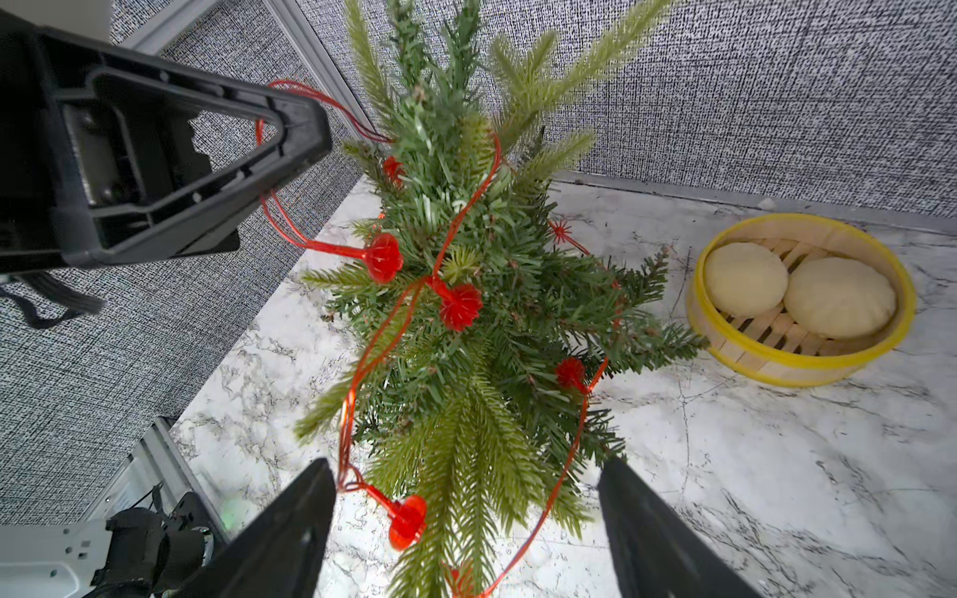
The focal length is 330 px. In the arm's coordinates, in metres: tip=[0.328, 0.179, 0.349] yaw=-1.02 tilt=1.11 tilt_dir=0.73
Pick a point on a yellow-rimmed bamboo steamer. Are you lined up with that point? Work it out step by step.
Yellow-rimmed bamboo steamer: at (777, 365)
Where the gripper would land, going straight down: (519, 503)
Error right in the picture ≈ 0.213 m
Error up in the picture ≈ 0.119 m
Picture right, in the arm's axes = (cos(yaw), sin(yaw)) = (cos(-1.02), sin(-1.02)) = (0.523, -0.852)
Picture up, in the arm's axes = (-sin(yaw), cos(yaw)) = (0.852, 0.523)
Move = error right · picture right + error up · picture up = 0.213 · (0.523, -0.852) + 0.119 · (0.852, 0.523) = (0.213, -0.119) m
New position = tip + move = (0.328, 0.179) + (0.213, -0.119) = (0.541, 0.060) m
Distance to move = √(0.213² + (-0.119)²) = 0.244 m
Lined up (within 0.02 m)? 0.244 ≥ 0.02, so no
